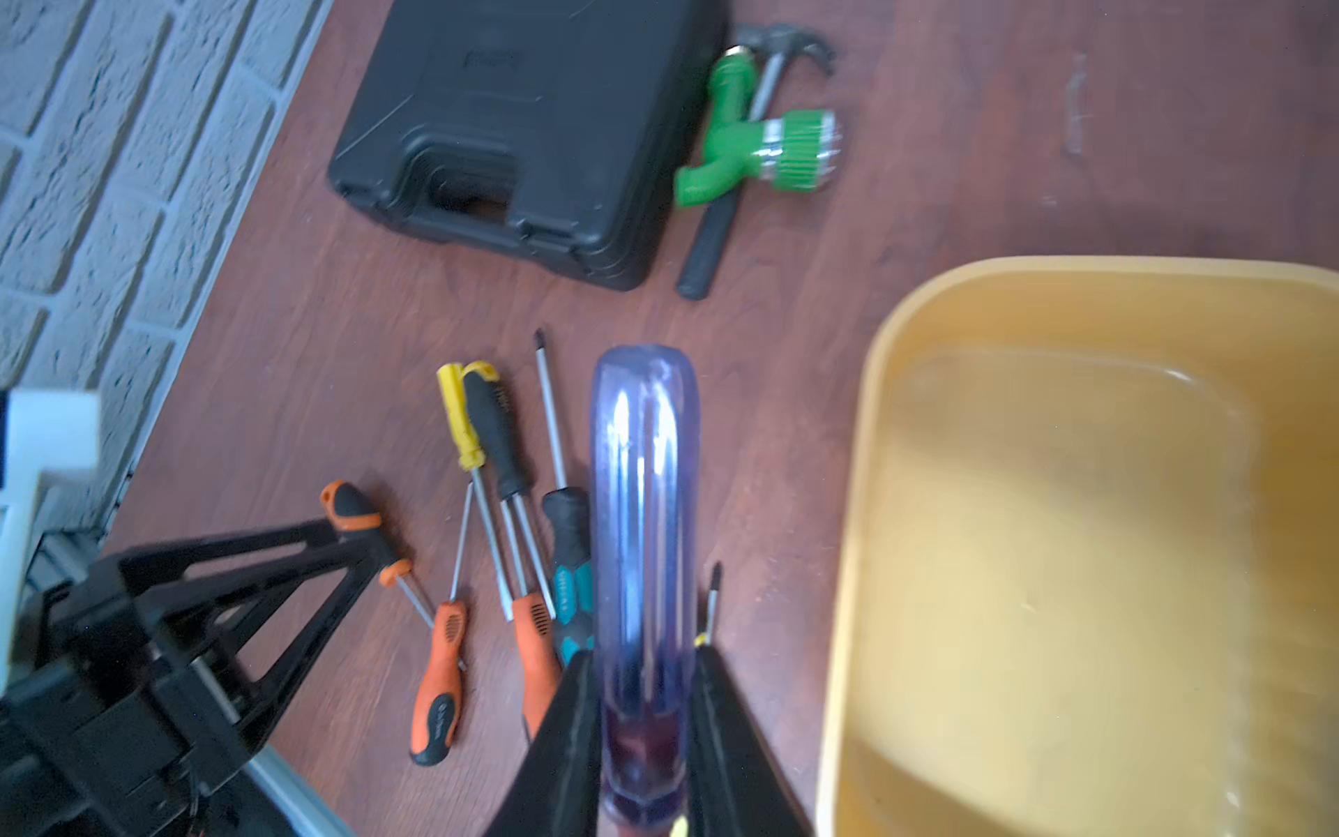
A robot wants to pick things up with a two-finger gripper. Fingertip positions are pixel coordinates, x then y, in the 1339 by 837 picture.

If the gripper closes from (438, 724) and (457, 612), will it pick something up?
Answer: No

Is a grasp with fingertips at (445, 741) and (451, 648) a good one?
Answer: No

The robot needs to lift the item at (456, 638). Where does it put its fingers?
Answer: [[418, 680], [481, 709]]

